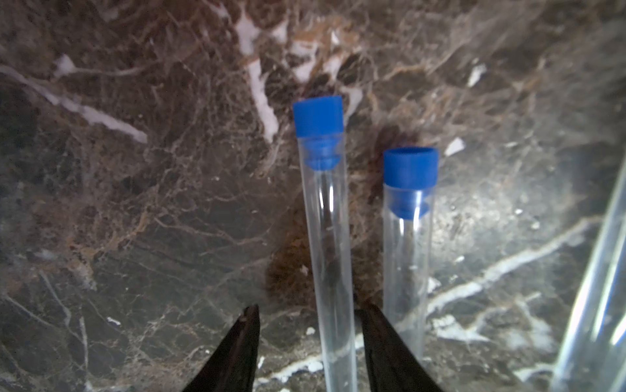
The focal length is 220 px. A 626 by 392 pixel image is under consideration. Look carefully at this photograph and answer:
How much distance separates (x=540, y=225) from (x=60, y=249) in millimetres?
219

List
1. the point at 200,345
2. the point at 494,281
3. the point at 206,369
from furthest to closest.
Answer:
the point at 200,345 → the point at 494,281 → the point at 206,369

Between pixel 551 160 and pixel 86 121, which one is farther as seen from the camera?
pixel 86 121

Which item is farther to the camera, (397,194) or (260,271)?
(260,271)

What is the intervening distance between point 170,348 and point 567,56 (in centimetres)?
20.3

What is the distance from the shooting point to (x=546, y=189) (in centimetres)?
7.3

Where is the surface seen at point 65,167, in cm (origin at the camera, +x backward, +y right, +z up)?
(-10.1, -11.7, 1.2)

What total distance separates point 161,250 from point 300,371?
0.09 metres

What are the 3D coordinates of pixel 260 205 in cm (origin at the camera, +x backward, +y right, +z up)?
(-9.0, -2.2, -0.3)

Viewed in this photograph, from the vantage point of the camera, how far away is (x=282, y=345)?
11.0 centimetres

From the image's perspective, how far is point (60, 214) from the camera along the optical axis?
0.11 m

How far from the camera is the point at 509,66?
65 mm

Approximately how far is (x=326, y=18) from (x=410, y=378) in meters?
0.10

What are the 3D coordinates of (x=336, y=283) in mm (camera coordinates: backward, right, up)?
(-91, 9, -33)

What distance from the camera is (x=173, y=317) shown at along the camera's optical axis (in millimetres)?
117

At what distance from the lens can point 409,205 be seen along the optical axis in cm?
7.0

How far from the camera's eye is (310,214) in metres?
0.09

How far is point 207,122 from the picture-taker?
83 mm

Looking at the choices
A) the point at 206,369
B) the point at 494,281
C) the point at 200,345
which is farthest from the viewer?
the point at 200,345

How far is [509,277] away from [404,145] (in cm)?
6.1

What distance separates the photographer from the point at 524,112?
6.8 centimetres

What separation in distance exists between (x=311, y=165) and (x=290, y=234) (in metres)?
0.03
